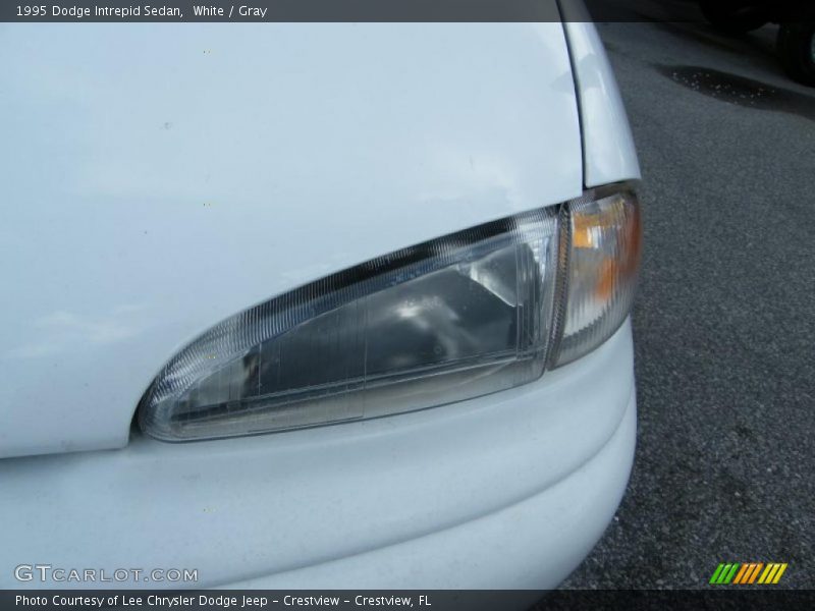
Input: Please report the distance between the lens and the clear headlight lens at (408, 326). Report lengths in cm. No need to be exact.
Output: around 118 cm
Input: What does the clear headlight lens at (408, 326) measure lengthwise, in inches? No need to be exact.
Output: around 22 in
